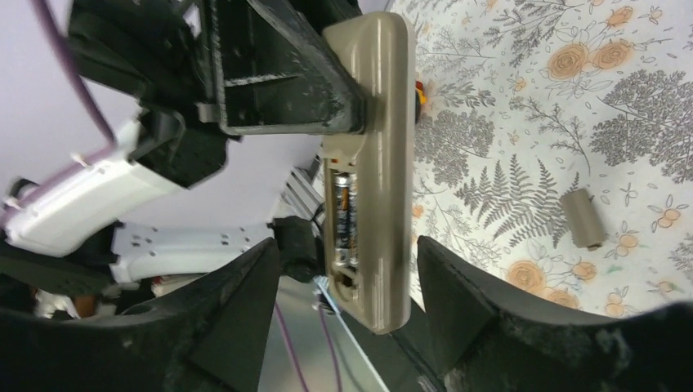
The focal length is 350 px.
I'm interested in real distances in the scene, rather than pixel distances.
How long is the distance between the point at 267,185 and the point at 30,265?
0.502m

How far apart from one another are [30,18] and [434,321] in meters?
0.705

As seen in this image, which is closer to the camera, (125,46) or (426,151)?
(125,46)

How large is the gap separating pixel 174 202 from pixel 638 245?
29.79 inches

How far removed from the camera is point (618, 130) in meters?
0.326

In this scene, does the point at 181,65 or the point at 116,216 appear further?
the point at 116,216

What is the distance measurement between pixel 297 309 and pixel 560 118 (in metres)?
0.549

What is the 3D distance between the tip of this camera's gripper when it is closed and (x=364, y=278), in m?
0.017

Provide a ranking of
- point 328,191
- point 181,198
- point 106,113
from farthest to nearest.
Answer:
point 181,198
point 106,113
point 328,191

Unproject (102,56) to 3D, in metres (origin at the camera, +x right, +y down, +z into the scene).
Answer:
(-0.153, -0.089, 0.216)

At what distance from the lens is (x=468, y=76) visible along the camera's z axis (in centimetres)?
47.8

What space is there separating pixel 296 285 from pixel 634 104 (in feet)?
1.975

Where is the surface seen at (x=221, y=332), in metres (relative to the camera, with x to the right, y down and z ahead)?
(-0.029, 0.030, 0.081)

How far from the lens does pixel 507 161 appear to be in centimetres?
40.8

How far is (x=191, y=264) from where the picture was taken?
45.2 cm

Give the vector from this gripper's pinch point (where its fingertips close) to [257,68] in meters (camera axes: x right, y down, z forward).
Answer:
(-0.044, -0.081, 0.019)

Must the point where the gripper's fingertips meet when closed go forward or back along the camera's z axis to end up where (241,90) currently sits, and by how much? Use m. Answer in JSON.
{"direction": "forward", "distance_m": 0.019}

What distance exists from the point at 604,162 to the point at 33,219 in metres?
0.540

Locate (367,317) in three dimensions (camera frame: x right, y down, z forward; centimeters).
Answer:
(0.8, 5.1, 15.4)

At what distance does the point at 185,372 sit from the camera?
63mm

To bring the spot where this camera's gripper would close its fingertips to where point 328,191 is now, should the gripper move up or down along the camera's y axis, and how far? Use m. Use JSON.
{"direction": "up", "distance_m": 0.022}

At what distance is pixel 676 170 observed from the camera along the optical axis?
0.947 ft

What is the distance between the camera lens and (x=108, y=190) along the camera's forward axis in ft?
1.019

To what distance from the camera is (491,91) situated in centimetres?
44.5

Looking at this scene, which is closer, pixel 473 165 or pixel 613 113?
pixel 613 113

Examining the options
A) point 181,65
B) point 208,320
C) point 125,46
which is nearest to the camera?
point 208,320

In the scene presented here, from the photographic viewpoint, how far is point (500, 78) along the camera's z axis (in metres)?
0.437
